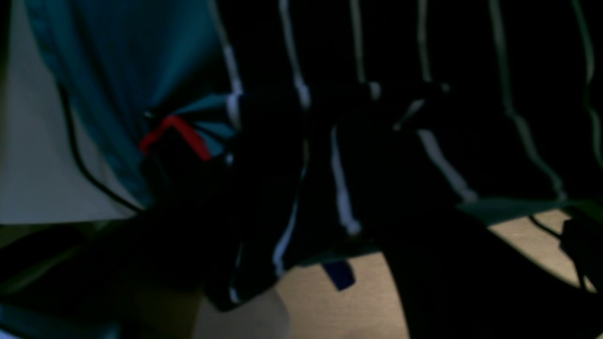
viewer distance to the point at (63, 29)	11.0 centimeters
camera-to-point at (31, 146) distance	14.9 centimeters
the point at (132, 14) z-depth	11.3 centimeters
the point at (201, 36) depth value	11.2 centimeters
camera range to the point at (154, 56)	11.9 centimeters
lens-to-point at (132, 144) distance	12.8 centimeters
